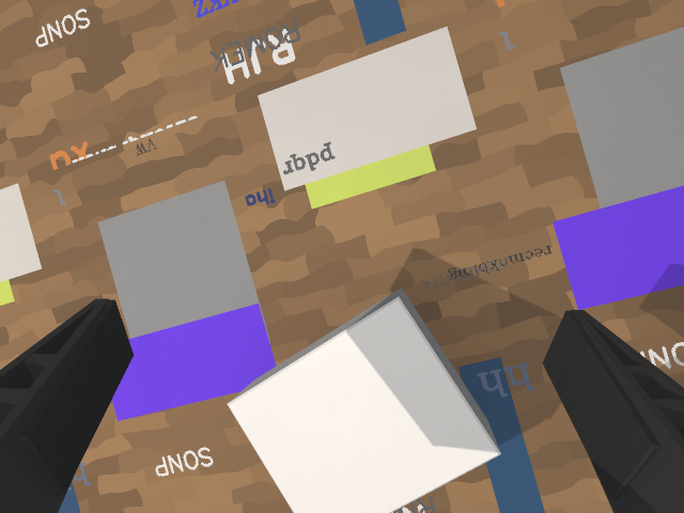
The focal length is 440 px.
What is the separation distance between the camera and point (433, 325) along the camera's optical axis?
0.178 meters

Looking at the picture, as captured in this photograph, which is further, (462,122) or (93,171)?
(93,171)

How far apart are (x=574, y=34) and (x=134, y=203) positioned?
0.640 ft

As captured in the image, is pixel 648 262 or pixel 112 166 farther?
pixel 112 166

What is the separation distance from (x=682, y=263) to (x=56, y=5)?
287 mm

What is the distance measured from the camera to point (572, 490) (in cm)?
17.2

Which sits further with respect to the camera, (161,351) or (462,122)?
(161,351)

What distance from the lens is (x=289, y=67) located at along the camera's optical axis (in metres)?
0.184

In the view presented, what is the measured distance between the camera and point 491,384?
175mm

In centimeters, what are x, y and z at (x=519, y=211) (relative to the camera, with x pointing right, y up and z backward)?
(7.0, 1.8, -17.1)

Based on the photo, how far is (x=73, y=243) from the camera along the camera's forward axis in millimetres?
205

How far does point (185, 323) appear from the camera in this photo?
197 mm

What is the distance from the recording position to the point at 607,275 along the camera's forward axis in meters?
0.167

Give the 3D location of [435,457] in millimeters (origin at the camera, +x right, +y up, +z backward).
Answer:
(32, -69, -150)

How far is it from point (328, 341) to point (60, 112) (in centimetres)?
16.6

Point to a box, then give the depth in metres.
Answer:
[366, 416], 0.154 metres

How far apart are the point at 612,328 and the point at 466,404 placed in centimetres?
6.8

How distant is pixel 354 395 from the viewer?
0.505 feet
